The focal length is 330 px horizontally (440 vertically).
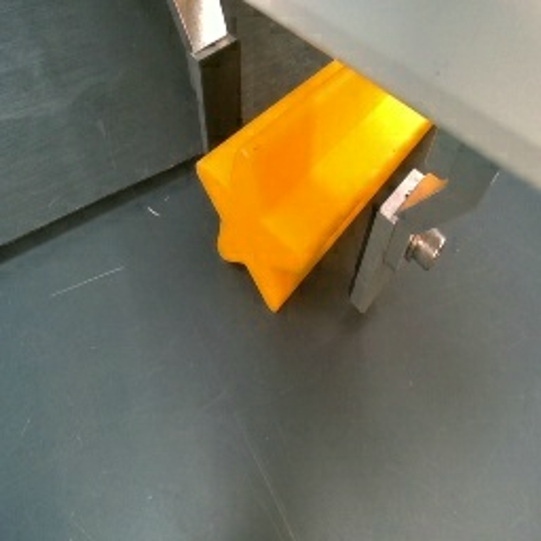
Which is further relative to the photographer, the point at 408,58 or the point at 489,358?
the point at 489,358

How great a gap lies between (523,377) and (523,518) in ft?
0.132

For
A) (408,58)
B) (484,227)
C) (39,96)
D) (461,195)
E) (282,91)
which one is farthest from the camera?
(282,91)

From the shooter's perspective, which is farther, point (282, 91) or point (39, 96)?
point (282, 91)

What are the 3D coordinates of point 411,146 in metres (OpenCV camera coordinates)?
(0.069, -0.044, 0.154)

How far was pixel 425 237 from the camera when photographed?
10.3 centimetres

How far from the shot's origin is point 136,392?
119mm

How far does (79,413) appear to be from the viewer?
115 mm

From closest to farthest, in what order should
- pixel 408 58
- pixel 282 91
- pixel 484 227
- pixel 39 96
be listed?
pixel 408 58, pixel 39 96, pixel 484 227, pixel 282 91

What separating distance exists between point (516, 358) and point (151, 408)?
14.1 centimetres

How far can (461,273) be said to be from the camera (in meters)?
0.149

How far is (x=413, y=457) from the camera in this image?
0.111m

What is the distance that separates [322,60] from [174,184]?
0.105 m

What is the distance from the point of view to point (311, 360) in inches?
5.02

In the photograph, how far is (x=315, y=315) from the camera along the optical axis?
5.38 inches

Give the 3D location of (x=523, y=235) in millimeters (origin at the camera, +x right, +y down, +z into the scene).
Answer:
(128, -14, 162)

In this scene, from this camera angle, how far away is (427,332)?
5.29 inches

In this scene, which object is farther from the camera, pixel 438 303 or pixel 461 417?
pixel 438 303

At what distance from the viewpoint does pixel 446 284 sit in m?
0.146

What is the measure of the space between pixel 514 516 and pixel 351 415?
53 millimetres

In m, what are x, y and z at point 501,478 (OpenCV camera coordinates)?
(0.079, 0.051, 0.109)

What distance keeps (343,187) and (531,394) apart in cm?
9.2

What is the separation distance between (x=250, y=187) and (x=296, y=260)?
25mm
